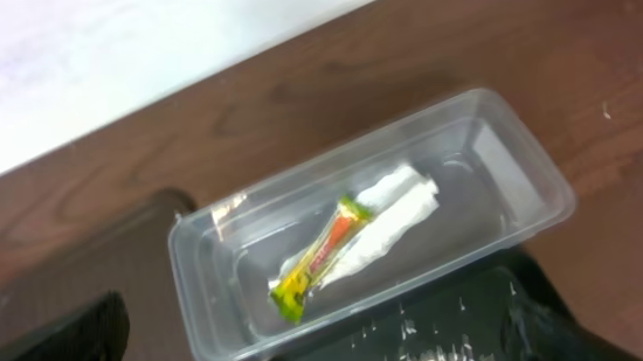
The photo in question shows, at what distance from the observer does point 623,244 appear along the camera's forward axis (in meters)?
0.364

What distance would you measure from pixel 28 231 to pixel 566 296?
638 millimetres

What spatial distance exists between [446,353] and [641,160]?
278 millimetres

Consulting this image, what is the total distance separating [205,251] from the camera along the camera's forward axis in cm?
36.8

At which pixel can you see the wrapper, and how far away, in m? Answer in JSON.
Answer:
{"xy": [319, 259], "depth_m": 0.374}

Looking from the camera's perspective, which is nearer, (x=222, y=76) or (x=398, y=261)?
(x=398, y=261)

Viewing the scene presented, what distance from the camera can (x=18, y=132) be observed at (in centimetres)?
49.2

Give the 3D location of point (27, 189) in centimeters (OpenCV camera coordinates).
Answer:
(-41.7, 1.3, 52.0)

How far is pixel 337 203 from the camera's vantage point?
0.414m

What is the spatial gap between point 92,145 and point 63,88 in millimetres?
93

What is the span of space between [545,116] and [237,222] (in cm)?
35.5

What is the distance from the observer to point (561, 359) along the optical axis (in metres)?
0.074

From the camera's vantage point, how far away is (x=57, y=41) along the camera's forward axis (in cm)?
41.1

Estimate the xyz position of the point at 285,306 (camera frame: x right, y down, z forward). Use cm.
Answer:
(-3.3, 11.8, 35.0)

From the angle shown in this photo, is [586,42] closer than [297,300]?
No

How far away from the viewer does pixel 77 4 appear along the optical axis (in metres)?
0.387

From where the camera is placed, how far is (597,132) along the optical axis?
41.0cm

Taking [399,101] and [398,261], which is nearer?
[398,261]
